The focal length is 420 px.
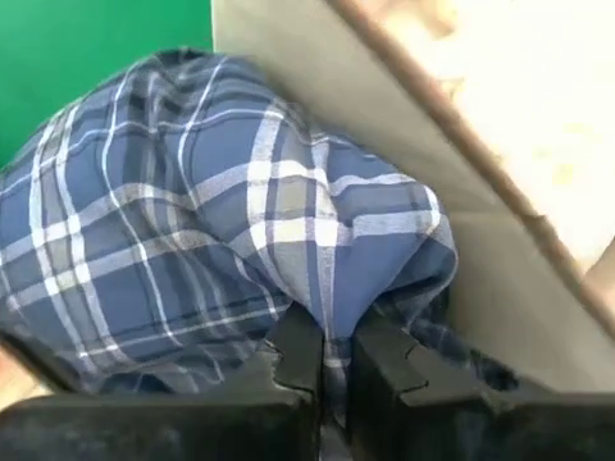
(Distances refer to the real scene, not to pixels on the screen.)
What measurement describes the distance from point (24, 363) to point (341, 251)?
0.940 feet

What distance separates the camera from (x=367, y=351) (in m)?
0.07

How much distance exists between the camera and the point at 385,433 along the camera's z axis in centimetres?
6.4

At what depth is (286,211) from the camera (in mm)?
91

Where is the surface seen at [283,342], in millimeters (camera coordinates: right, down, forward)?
(-4, 20, 73)

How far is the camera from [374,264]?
87 millimetres

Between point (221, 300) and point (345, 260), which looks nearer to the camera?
point (345, 260)

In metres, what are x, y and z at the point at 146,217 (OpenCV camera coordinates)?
(-0.043, -0.004, 0.108)

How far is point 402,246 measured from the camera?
89 mm

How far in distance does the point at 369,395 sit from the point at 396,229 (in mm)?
36

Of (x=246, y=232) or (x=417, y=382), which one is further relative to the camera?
(x=246, y=232)

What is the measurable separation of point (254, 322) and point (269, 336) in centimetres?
3.0

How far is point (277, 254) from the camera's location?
8.9 centimetres

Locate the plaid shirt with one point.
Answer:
[196, 219]

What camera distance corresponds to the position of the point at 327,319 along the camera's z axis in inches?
3.26

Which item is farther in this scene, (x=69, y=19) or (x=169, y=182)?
(x=69, y=19)

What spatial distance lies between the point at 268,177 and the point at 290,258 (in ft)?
0.07

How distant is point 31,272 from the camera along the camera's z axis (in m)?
0.12
